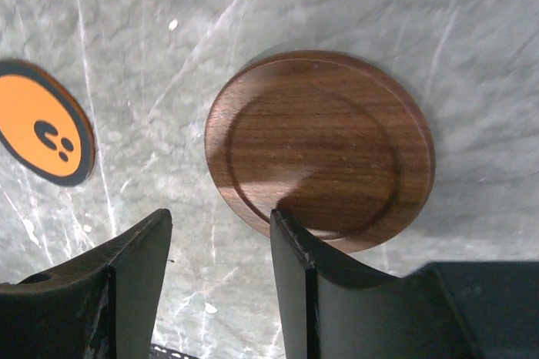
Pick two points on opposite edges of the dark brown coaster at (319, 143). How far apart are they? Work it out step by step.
Physical span ≈ 8.6 cm
Edges: (206, 124), (433, 171)
Span in the image = √((433 − 206)² + (171 − 124)²) = 232 px
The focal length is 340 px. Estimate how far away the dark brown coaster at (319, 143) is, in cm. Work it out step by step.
Distance from the camera = focal length × physical span / span in the image = 340 × 8.6 / 232 = 12.6 cm
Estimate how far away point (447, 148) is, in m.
0.11
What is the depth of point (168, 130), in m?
0.16
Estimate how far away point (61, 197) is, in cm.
23.8
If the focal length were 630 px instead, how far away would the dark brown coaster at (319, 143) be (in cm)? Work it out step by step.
Distance from the camera = focal length × physical span / span in the image = 630 × 8.6 / 232 = 23.4 cm
